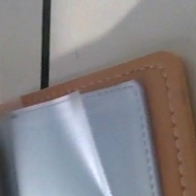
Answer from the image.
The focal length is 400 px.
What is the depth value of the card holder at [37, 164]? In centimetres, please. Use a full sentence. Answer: In this image, the depth of the card holder at [37, 164] is roughly 12.3 centimetres.
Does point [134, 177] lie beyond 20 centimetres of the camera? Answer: nope
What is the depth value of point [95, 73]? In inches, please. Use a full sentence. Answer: From the lens, point [95, 73] is about 4.6 inches away.
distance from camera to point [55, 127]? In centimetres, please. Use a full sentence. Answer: The z-distance from the camera to point [55, 127] is 11.9 centimetres.
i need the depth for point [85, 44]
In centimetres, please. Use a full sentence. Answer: The depth of point [85, 44] is 12.1 centimetres.
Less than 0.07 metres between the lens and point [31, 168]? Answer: nope
